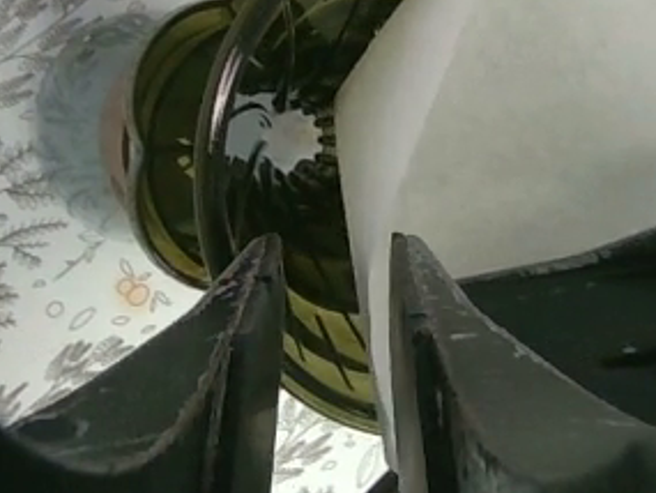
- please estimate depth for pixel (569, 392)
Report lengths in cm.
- Approximately 8.7 cm.
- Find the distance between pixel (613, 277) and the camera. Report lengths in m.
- It's roughly 0.172 m from the lens.
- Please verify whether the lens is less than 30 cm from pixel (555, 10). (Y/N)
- Y.
